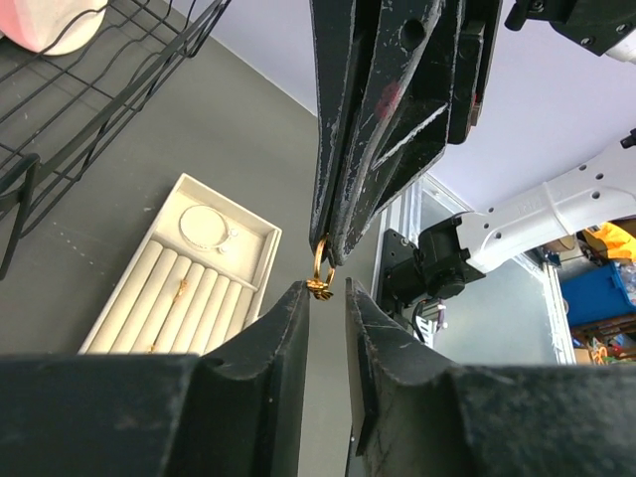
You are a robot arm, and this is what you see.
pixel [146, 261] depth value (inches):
14.7
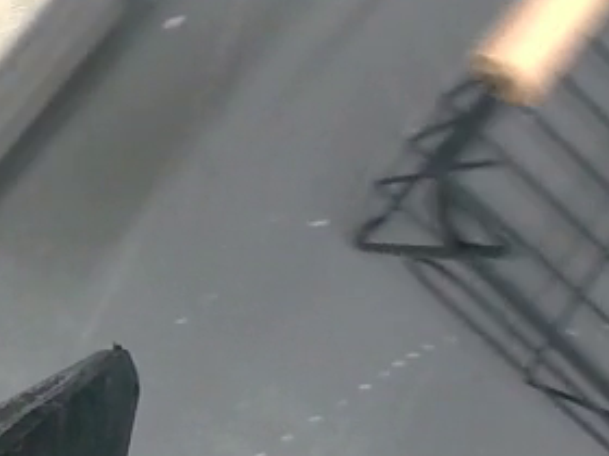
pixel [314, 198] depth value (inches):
16.1
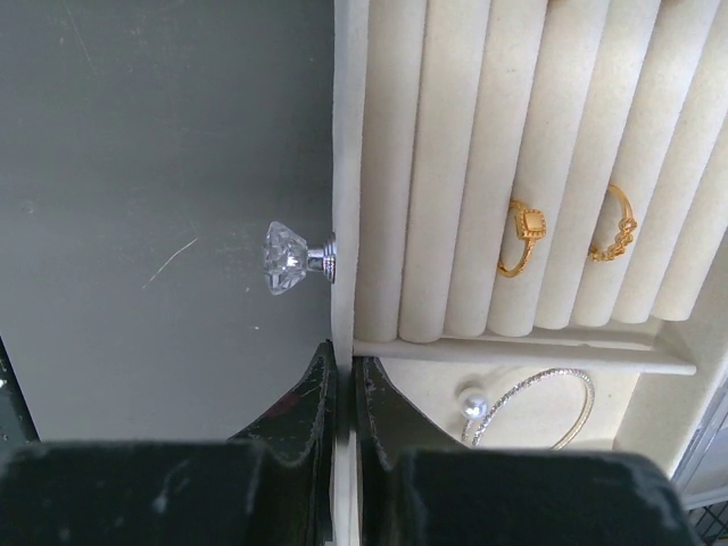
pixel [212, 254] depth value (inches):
7.2
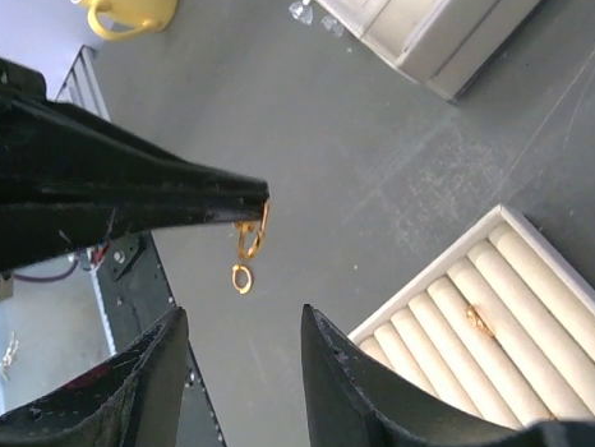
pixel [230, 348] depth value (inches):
17.0
